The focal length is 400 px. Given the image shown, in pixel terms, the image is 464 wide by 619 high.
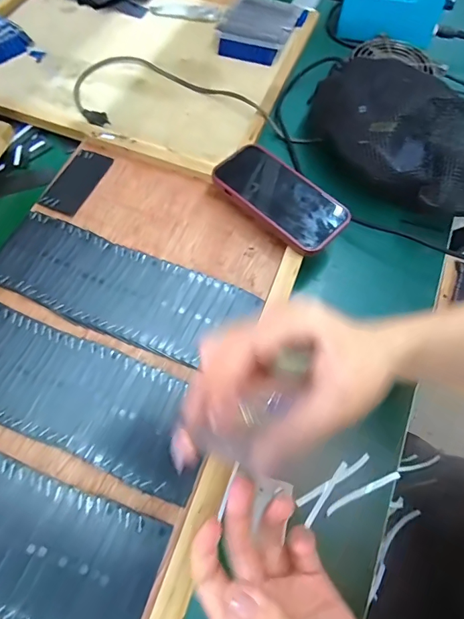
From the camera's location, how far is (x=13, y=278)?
0.404 metres

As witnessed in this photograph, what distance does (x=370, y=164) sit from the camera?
483 mm

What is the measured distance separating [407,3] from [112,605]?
2.644ft

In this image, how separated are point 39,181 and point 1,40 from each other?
0.938 ft

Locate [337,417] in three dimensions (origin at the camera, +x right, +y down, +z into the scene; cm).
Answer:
(5.4, 5.6, 21.8)

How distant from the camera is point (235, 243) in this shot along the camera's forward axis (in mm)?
444

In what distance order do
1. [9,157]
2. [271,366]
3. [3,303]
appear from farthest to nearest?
[9,157] > [3,303] > [271,366]

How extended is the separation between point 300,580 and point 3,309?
338mm

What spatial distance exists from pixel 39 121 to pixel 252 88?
0.309 m

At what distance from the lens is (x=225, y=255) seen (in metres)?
0.437

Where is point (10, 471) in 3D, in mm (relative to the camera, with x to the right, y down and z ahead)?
(-182, 132, 335)

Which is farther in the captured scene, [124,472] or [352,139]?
[352,139]

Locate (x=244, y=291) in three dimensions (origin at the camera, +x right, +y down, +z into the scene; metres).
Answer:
(0.013, -0.019, 0.416)

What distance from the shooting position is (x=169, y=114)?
557 mm

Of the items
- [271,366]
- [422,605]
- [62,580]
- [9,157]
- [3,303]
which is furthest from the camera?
[9,157]

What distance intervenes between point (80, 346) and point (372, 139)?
1.292ft

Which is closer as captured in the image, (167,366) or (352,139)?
(167,366)

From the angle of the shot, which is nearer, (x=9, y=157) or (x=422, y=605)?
(x=422, y=605)

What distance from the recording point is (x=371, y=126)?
456 millimetres

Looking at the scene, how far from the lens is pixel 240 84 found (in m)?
0.593

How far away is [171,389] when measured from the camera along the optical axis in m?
0.367

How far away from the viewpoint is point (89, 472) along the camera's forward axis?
1.122 feet

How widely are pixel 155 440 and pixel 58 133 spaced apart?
433 millimetres
